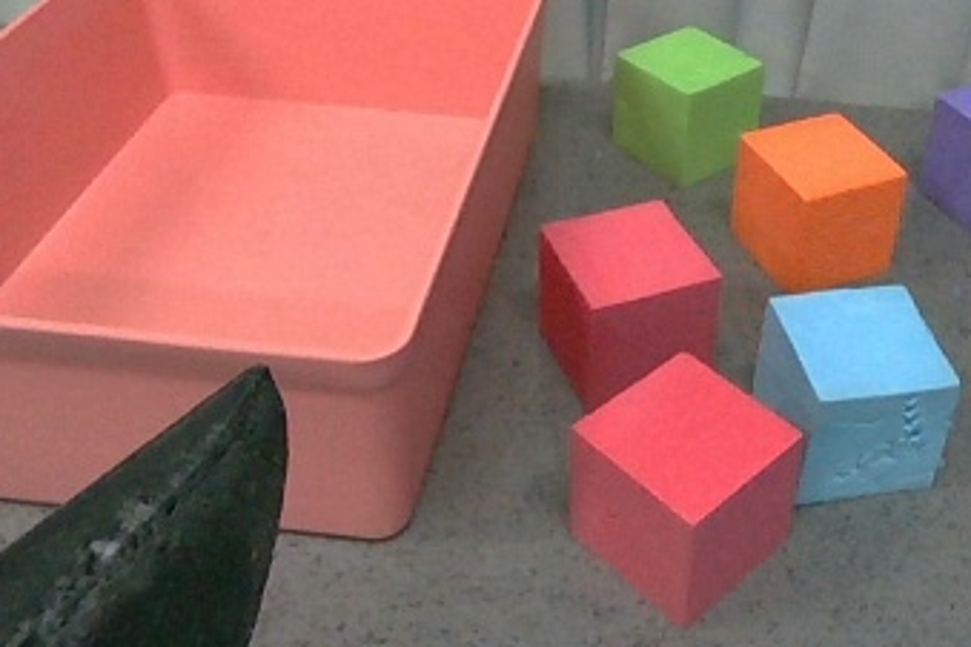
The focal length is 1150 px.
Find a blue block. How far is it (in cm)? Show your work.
Location: (857, 373)
Endpoints: (844, 291), (869, 492)
Apparent size = sqrt((869 - 844)**2 + (492 - 291)**2) = 203 px
Physical size ~ 8.0 cm
Depth = focal length * physical size / apparent size = 1150 * 8.0 / 203 = 45.3 cm
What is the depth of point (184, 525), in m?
0.08
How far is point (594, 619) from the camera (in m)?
0.40
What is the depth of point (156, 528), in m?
0.08
